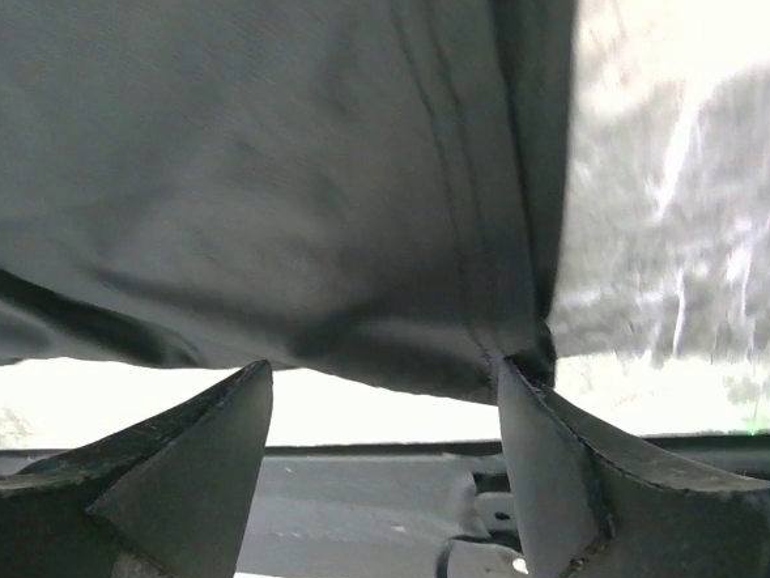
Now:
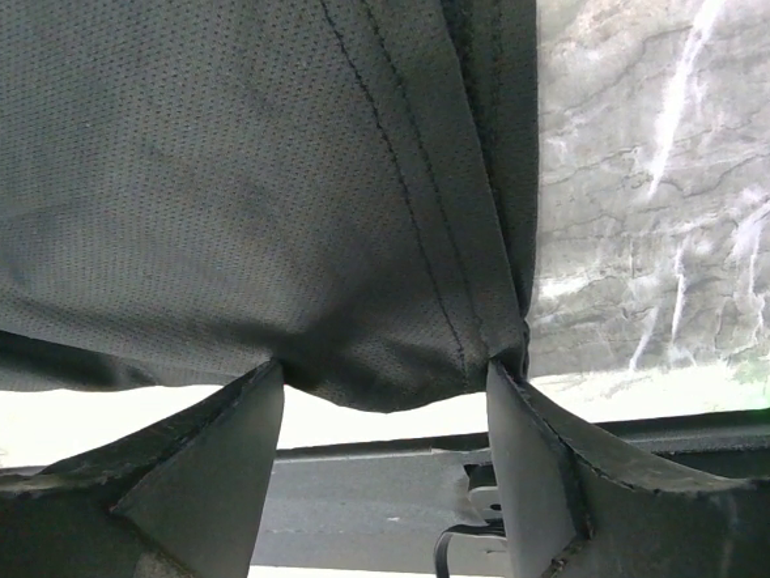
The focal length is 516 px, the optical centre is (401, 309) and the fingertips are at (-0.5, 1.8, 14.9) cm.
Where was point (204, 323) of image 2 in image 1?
[253, 306]
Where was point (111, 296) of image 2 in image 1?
[178, 274]
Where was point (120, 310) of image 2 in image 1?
[183, 288]
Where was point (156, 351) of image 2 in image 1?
[207, 329]
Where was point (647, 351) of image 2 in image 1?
[650, 365]
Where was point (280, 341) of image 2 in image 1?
[318, 328]
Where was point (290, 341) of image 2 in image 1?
[327, 329]
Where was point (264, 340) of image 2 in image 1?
[304, 326]
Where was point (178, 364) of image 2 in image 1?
[224, 343]
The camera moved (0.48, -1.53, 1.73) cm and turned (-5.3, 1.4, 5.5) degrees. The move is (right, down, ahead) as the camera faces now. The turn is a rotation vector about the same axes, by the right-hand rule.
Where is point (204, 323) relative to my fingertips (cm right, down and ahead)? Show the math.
Match in image 1: (253, 306)
Lens distortion: small
With the camera's turn undone = (253, 306) rotated by (5.3, -1.4, -5.5) degrees = (237, 273)
Shift in y = 273 - 323 = -50 px
Pixels from centre = 273 - 309 = -36 px
Depth = (focal length · move down - pixels from centre · move ahead) / shift = (516 · (-1.53) - (-36) · 1.73) / (-50) = (-789.48 - (-62.28)) / (-50) = -727.2 / (-50) = 14.5 cm
Right of the camera = (x - centre x) · depth / focal length = (204 - 401) · 14.5 / 516 = -5.5 cm
Down from the camera = (y - centre y) · depth / focal length = (323 - 309) · 14.5 / 516 = 0.4 cm
From the fingertips = (right, down, depth) - fingertips = (-5.5, 0.4, 14.5) - (-0.5, 1.8, 14.9) = (-5.0, -1.4, -0.4) cm
Would the fingertips close on that exact spot? no
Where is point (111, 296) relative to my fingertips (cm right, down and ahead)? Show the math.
Match in image 1: (178, 274)
Lens distortion: small
With the camera's turn undone = (178, 274) rotated by (5.3, -1.4, -5.5) degrees = (156, 248)
Shift in y = 248 - 296 = -48 px
Pixels from centre = 248 - 309 = -61 px
Depth = (focal length · move down - pixels from centre · move ahead) / shift = (516 · (-1.53) - (-61) · 1.73) / (-48) = (-789.48 - (-105.53)) / (-48) = -683.95 / (-48) = 14.2 cm
Right of the camera = (x - centre x) · depth / focal length = (111 - 401) · 14.2 / 516 = -8.0 cm
Down from the camera = (y - centre y) · depth / focal length = (296 - 309) · 14.2 / 516 = -0.4 cm
From the fingertips = (right, down, depth) - fingertips = (-8.0, -0.4, 14.2) - (-0.5, 1.8, 14.9) = (-7.5, -2.2, -0.7) cm
Would the fingertips close on that exact spot? no
